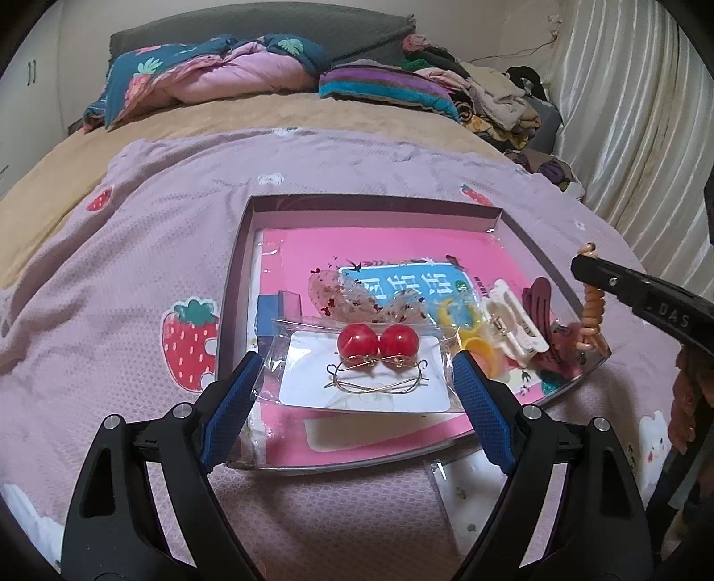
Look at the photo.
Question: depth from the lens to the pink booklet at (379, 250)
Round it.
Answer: Close to 27 centimetres.

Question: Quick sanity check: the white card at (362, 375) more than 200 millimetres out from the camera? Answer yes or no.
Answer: No

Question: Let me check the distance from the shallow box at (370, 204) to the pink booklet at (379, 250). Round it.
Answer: The distance is about 5 centimetres.

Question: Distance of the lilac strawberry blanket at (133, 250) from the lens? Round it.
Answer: The depth is 20 centimetres.

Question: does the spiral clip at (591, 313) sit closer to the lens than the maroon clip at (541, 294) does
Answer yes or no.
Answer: Yes

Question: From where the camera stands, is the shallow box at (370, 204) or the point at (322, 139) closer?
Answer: The shallow box at (370, 204) is the nearer one.

